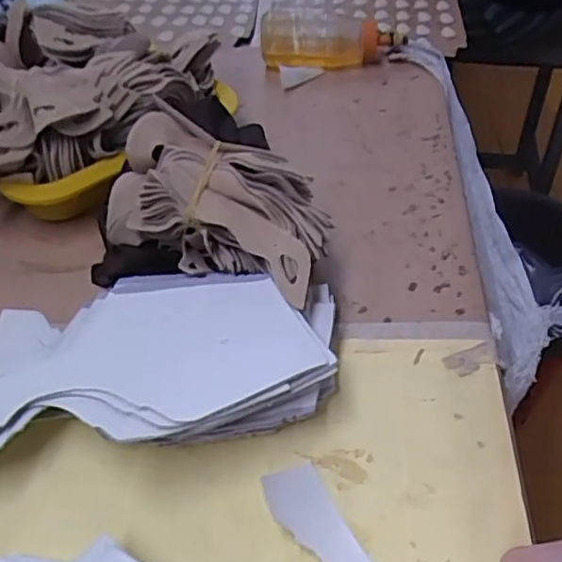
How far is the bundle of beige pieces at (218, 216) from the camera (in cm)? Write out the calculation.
Endpoints: (125, 149), (332, 228)
Physical size ≈ 14.0 cm
Size in pixels = sqrt((332 - 125)^2 + (228 - 149)^2) = 222 px
Focal length ≈ 640 px
Distance = focal length * physical size / size in pixels = 640 * 14.0 / 222 = 40.4 cm
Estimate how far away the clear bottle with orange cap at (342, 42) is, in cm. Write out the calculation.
Endpoints: (259, 39), (408, 39)
Physical size ≈ 15.2 cm
Size in pixels = 408 - 259 = 149 px
Distance = focal length * physical size / size in pixels = 640 * 15.2 / 149 = 65.3 cm
